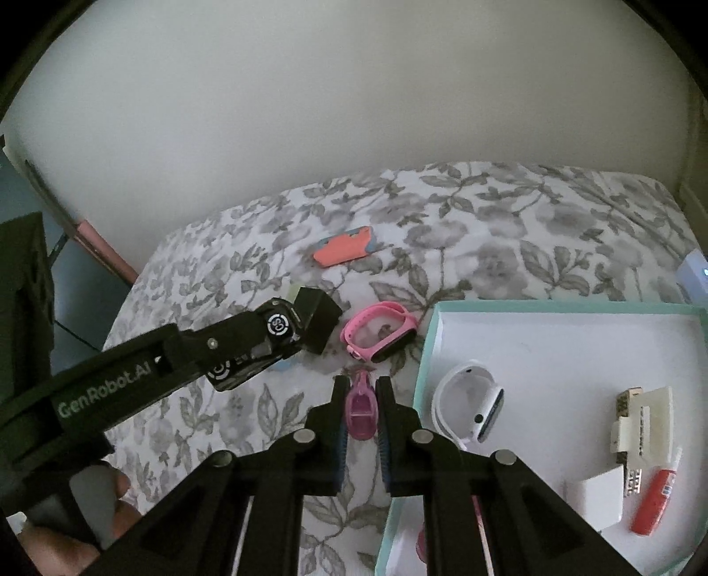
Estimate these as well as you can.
**Question:** Checking: how far is the spot at pixel (521, 258) from my camera right now?
(A) 22.4 cm (B) 13.1 cm
**Answer:** (A)

**Question:** quick q: the spot at pixel (466, 168) under 60 cm from the cam?
(A) No (B) Yes
**Answer:** (B)

**Question:** What's the distance from my viewpoint to the spot at pixel (175, 213)?
(A) 115.5 cm (B) 66.7 cm (C) 38.6 cm
**Answer:** (B)

**Question:** Say the depth of the spot at pixel (242, 474).
(A) 18.3 cm (B) 6.1 cm (C) 31.5 cm (D) 10.6 cm
**Answer:** (B)

**Question:** Could you work out the distance between the spot at pixel (585, 346) and the spot at pixel (466, 168)?
(A) 44.0 cm (B) 18.9 cm (C) 28.8 cm (D) 67.2 cm
**Answer:** (C)

**Question:** Is the separation between the spot at pixel (267, 348) and the camera under 20 cm?
(A) Yes (B) No
**Answer:** (A)

